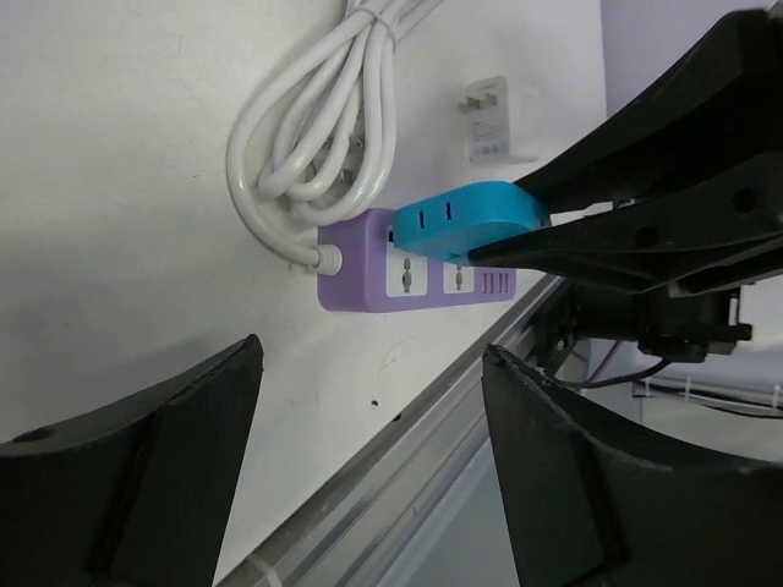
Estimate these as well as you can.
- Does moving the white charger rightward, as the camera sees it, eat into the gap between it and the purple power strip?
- No.
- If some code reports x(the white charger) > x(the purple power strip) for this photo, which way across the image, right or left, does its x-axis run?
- Right.
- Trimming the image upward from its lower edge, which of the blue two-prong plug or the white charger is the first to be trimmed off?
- The blue two-prong plug.
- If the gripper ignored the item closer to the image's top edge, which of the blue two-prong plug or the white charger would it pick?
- The blue two-prong plug.
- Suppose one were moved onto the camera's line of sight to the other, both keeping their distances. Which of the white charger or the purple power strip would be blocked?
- The white charger.
